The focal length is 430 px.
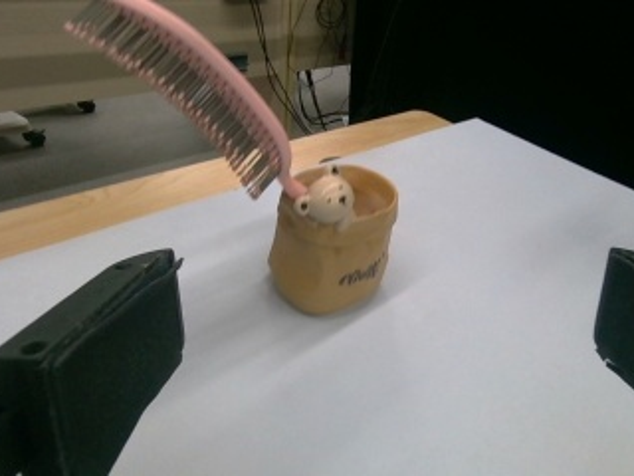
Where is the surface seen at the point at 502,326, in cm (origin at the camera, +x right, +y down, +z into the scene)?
(13.3, 6.3, 30.1)

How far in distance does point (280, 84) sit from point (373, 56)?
0.382 m

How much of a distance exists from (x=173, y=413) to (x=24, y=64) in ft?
4.158

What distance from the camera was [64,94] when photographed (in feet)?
4.106

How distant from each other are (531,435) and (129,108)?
7.018 feet

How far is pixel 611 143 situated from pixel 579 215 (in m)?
0.839

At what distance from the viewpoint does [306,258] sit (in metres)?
0.268

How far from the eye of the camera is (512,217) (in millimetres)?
416

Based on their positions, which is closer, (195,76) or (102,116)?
(195,76)

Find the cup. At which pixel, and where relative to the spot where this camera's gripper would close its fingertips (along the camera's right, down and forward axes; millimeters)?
(335, 258), offset (-5, 5, 152)

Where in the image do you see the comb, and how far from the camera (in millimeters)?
[189,86], 197 millimeters

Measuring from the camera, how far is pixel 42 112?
6.223ft

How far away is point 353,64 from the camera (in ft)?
4.831

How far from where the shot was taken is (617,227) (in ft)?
1.367

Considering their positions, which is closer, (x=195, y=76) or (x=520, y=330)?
(x=195, y=76)

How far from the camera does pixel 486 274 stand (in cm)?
34.4

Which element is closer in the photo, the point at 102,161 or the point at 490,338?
the point at 490,338

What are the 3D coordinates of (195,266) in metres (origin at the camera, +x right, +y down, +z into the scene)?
(-0.090, 0.022, 0.327)

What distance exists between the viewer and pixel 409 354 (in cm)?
27.6
